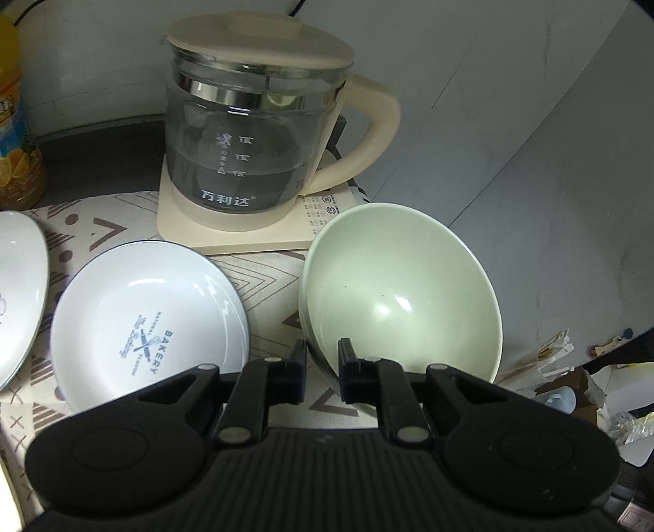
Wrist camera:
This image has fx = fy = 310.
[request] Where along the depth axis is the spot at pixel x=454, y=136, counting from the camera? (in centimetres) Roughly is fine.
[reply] Roughly 54 centimetres from the viewpoint.
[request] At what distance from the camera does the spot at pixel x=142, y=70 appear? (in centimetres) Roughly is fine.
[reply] It's 24 centimetres away.
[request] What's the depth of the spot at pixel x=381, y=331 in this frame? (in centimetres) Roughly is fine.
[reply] It's about 22 centimetres away.
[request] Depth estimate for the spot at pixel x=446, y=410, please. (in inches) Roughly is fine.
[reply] Its depth is about 3 inches.
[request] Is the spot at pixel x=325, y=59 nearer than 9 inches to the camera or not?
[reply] Yes
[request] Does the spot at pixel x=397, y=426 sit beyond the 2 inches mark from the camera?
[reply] Yes
